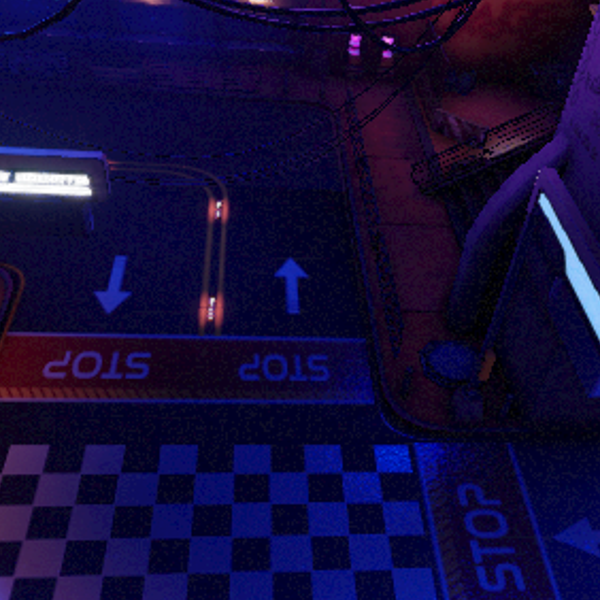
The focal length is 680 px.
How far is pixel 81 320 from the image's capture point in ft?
68.1

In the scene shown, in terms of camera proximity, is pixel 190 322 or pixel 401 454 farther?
pixel 190 322

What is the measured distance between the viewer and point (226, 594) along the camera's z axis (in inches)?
551

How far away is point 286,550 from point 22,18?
99.7ft

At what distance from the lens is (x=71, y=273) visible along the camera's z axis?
2248cm

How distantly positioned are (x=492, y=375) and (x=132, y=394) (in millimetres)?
10223

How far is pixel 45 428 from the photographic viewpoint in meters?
17.4

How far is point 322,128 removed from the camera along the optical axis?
1247 inches

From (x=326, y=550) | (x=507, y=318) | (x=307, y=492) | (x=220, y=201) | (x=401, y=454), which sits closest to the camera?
(x=326, y=550)

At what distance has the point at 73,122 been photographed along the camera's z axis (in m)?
30.4

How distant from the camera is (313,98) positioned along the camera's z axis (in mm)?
33539

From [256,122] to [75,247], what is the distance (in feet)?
37.7

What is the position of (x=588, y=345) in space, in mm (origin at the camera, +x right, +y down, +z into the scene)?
(4929, 839, 11367)

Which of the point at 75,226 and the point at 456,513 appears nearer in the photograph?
the point at 75,226

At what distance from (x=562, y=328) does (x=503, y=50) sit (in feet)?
89.3

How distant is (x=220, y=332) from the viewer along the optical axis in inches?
813

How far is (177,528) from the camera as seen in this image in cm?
1525

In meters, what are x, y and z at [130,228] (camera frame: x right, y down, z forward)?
(-5.79, -2.22, 24.65)

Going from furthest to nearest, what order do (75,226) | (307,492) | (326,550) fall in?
1. (307,492)
2. (326,550)
3. (75,226)

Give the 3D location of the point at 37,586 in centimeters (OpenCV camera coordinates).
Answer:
(-558, 615, 1399)

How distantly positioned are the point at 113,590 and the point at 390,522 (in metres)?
6.45

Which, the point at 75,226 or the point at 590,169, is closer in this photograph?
the point at 75,226

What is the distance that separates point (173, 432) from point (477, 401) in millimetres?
8038
